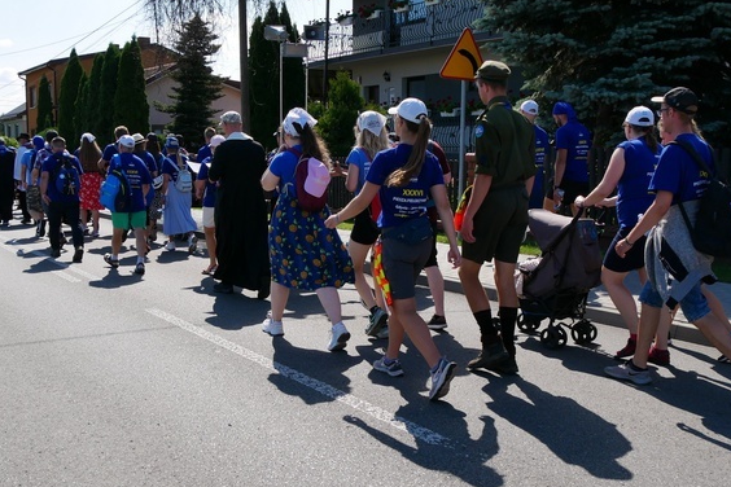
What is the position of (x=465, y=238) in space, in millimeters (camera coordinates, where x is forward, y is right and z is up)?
(5819, 716, 32)

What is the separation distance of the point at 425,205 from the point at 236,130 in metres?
4.04

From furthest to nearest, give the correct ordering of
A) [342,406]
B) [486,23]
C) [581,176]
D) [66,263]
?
[486,23]
[66,263]
[581,176]
[342,406]

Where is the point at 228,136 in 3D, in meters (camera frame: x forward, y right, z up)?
(8.87, -1.50, 1.18)

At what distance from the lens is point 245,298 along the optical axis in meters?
9.25

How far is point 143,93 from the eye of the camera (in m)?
44.9

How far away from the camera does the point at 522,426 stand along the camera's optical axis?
4802 millimetres

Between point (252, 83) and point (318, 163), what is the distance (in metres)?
30.3

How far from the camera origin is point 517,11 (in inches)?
528

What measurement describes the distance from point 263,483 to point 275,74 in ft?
110

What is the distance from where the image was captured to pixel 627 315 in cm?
637

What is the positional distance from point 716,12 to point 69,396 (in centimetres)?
1076

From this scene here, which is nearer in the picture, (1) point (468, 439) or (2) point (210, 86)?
(1) point (468, 439)

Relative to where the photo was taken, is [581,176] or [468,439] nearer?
[468,439]

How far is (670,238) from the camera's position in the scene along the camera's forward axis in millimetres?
5285

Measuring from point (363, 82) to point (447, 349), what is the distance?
80.2 ft

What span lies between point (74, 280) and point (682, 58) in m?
9.14

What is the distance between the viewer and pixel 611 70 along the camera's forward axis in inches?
514

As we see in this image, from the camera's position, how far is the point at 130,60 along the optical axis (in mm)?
44574

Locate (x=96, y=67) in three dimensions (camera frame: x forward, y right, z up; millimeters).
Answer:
(48165, -16130, 10533)

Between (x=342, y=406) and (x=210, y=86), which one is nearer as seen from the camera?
(x=342, y=406)

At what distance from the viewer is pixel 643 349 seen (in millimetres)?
5684

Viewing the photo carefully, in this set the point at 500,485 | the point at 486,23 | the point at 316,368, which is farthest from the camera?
the point at 486,23
